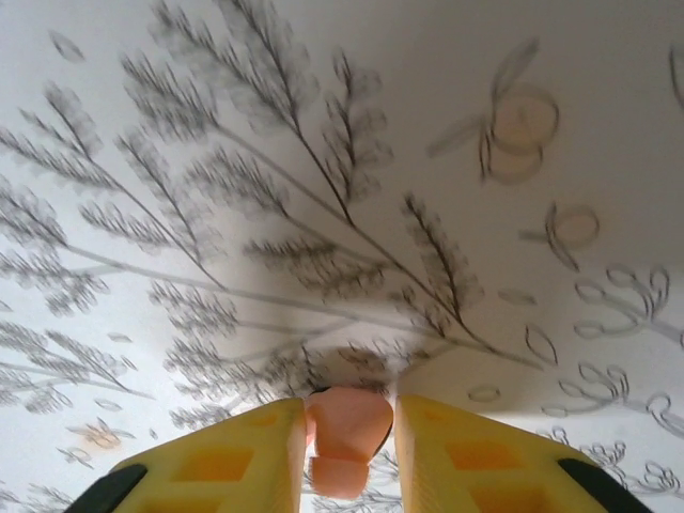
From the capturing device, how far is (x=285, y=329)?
87mm

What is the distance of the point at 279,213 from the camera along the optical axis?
73 mm

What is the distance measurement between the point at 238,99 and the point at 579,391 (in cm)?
8.6

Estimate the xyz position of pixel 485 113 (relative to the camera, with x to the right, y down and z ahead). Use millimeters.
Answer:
(20, -21, 60)

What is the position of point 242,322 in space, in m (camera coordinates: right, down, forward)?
(-0.022, 0.014, 0.087)

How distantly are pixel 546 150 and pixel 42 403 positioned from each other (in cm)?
13.6

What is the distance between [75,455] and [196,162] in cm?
11.0

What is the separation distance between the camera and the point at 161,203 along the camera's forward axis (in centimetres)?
7.5

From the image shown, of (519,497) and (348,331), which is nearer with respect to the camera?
(519,497)

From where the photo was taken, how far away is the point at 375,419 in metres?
0.09

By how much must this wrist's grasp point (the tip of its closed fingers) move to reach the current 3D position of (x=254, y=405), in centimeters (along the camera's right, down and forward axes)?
(-2.3, 0.1, 0.8)

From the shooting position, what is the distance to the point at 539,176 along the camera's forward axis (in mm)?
64

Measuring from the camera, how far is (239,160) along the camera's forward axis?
0.07 m

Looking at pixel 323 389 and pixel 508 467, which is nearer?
pixel 508 467

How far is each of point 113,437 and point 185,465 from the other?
0.227ft

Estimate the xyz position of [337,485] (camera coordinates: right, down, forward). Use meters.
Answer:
(-0.002, 0.049, 0.088)

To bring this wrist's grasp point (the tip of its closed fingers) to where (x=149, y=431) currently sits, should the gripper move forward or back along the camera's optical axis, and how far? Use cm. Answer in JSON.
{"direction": "forward", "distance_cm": 2.0}

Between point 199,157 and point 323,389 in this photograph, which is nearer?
point 199,157

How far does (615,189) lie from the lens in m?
0.06

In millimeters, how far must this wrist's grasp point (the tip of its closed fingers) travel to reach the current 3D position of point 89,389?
69

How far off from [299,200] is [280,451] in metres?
0.04

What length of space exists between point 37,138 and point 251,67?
0.04 metres

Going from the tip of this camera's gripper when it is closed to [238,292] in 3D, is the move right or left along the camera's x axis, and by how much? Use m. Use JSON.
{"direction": "left", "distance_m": 0.022}

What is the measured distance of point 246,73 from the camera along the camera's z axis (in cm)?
6.1

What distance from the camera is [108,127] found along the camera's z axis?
6.8 centimetres
